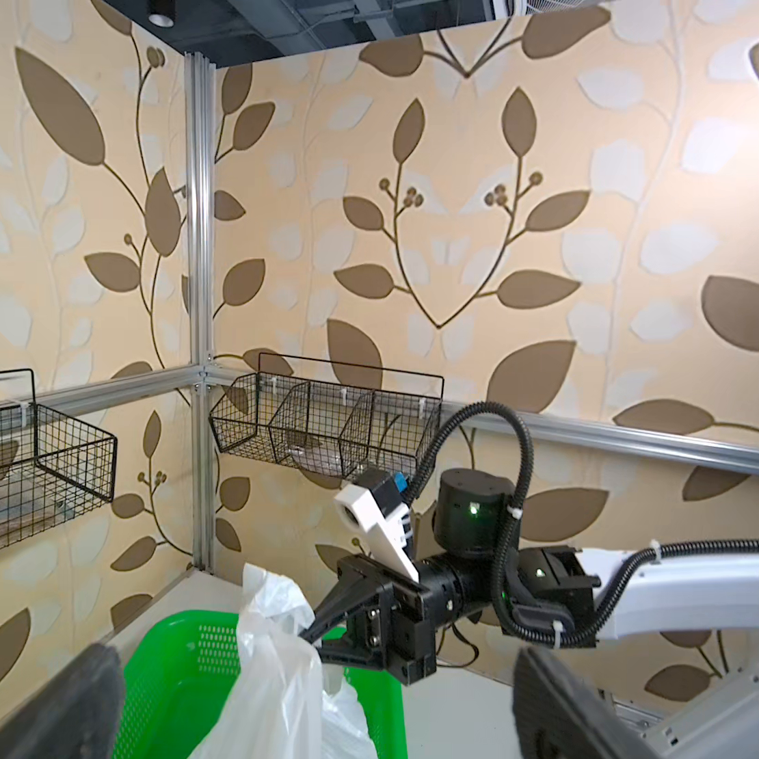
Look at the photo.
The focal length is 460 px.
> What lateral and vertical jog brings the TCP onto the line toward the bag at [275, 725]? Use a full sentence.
In the plane at right angles to the fingers, the tool must move to align with the bag at [275, 725] by 19 millimeters to the left and 116 millimeters down.
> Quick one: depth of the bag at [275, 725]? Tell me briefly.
The depth of the bag at [275, 725] is 198 millimeters.
